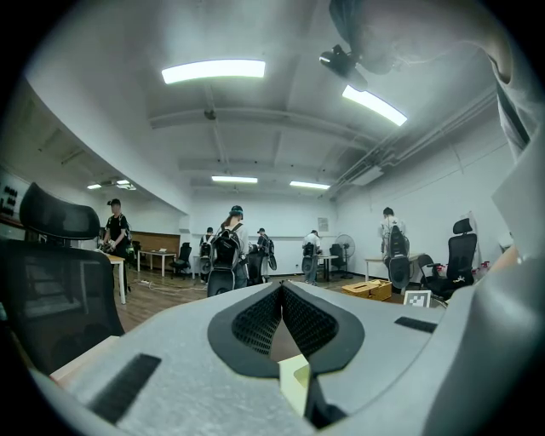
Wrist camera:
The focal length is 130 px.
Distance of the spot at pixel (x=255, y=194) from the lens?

4.75 metres or so.

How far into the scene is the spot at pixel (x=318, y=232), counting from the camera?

It's roughly 4.89 metres from the lens.

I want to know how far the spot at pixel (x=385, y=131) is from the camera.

That's 2.17 metres.

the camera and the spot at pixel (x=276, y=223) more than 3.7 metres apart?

Yes

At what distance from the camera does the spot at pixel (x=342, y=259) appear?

It's 4.17 metres away.

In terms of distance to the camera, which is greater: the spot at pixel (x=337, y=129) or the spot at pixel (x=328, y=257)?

Looks like the spot at pixel (x=328, y=257).

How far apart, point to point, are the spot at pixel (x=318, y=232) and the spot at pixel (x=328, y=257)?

It's about 1.48 metres.

